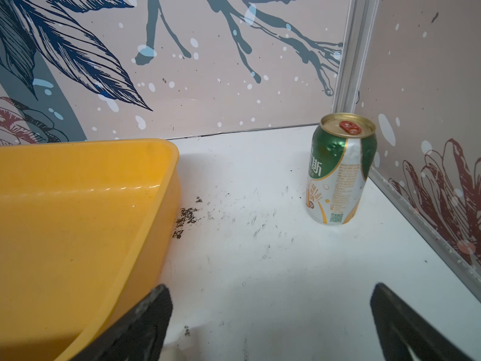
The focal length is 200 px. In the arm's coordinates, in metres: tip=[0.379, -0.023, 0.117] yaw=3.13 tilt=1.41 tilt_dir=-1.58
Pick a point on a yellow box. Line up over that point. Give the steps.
Yellow box: pixel (81, 203)
Spot straight below the gripper: below the picture
Gap right in the picture ≈ -0.262 m
Gap up in the picture ≈ 0.156 m
Picture right, in the arm's axes = (cos(yaw), sin(yaw)) = (cos(3.13), sin(3.13)) = (-1.000, 0.012)
Picture up, in the arm's axes = (-sin(yaw), cos(yaw)) = (-0.012, -1.000)
Move = gap right × picture right + gap up × picture up = -0.262 × (-1.000, 0.012) + 0.156 × (-0.012, -1.000) = (0.260, -0.159) m
Goal = tip + move = (0.379, -0.023) + (0.260, -0.159) = (0.639, -0.182) m
Distance to move = √(0.260² + (-0.159)²) = 0.305 m
Already lined up (within 0.02 m)? 0.305 ≥ 0.02, so no
